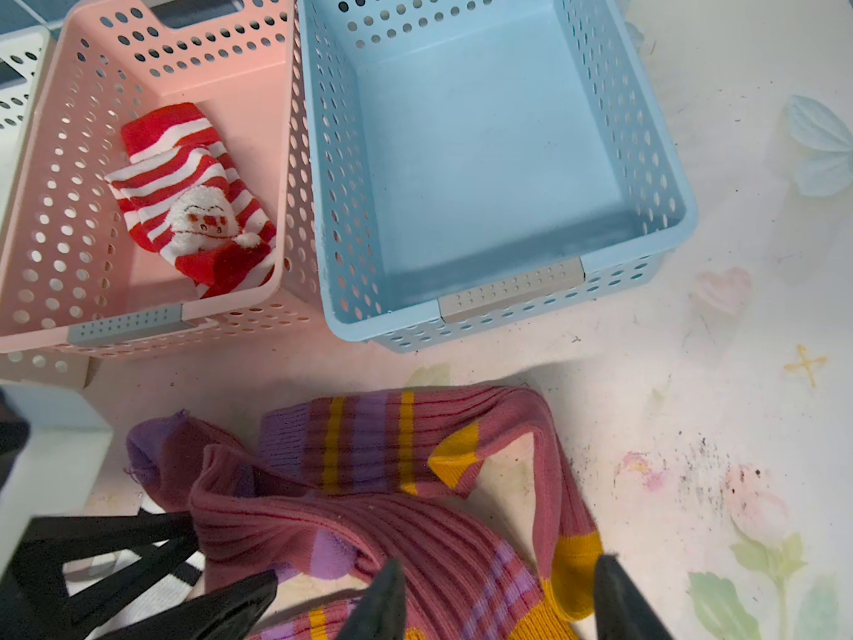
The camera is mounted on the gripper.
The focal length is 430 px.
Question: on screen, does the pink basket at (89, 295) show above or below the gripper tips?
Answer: Above.

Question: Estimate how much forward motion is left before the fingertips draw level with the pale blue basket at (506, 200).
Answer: 29.0cm.

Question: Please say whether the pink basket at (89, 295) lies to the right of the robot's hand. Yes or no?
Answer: No.

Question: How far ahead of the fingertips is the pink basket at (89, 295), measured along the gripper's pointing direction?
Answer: 25.2cm.

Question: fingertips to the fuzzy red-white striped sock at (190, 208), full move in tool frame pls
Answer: 21.9cm left, then 2.4cm up, then 24.9cm forward.

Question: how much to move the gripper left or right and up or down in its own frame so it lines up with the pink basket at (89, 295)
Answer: 32.4cm left, then 4.1cm down.

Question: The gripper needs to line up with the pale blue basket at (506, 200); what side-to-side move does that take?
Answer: 1.3cm right.

